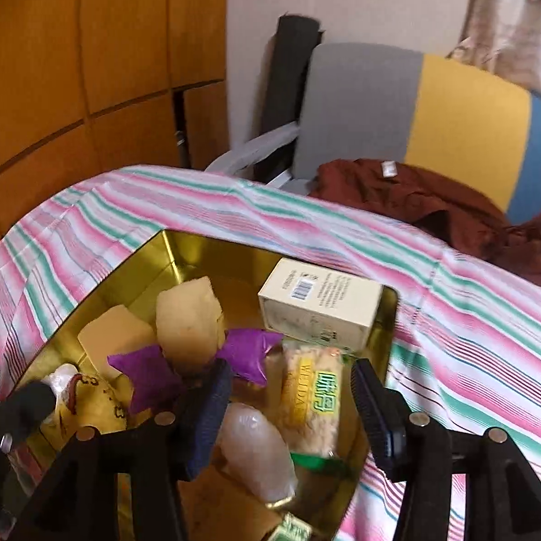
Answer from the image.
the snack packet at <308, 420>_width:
4 centimeters.
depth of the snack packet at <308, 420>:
18 centimeters.
